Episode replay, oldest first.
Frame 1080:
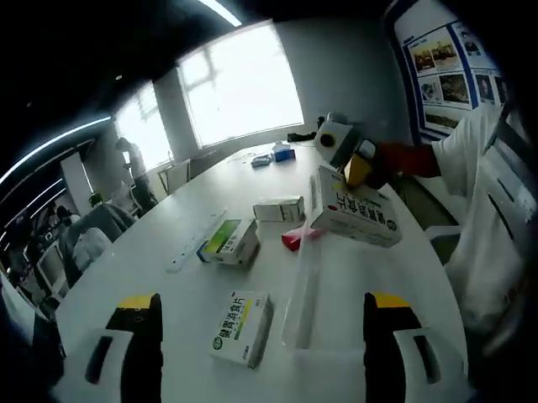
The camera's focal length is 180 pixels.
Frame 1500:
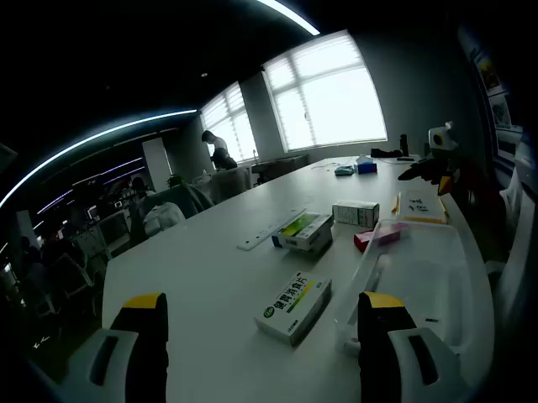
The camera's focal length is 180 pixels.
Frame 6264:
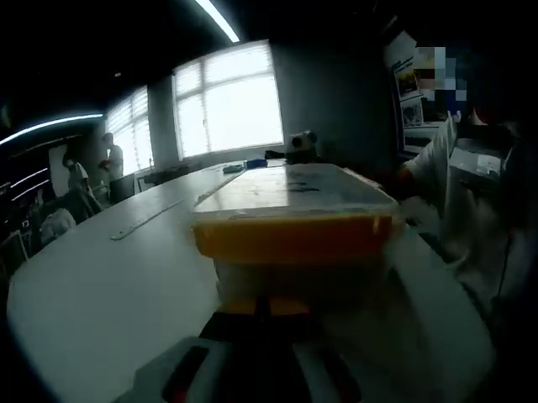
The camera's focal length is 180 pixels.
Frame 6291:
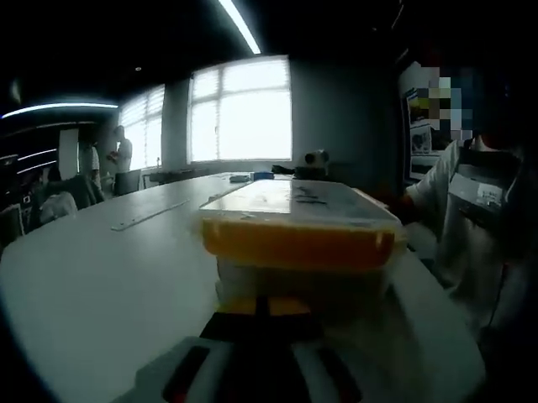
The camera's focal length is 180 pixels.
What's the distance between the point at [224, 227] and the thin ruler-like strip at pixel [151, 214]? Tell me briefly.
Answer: Around 45.1 cm, point to point.
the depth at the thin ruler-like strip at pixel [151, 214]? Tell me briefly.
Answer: Approximately 42.7 cm.
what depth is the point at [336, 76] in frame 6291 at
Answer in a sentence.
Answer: The point at [336, 76] in frame 6291 sits about 188.0 cm away.
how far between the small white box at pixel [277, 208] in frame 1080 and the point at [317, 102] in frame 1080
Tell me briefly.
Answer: Approximately 220.6 cm.
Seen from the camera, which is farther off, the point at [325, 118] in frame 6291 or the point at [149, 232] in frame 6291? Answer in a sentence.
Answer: The point at [325, 118] in frame 6291 is further.
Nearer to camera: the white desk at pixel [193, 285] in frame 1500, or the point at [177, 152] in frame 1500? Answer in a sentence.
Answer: The white desk at pixel [193, 285] in frame 1500 is the nearer one.
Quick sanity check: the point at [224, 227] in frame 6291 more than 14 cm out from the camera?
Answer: no
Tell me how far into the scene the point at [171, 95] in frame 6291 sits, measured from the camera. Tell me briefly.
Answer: 257.4 cm, roughly.
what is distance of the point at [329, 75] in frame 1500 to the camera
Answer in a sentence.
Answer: The camera is 194.5 cm from the point at [329, 75] in frame 1500.
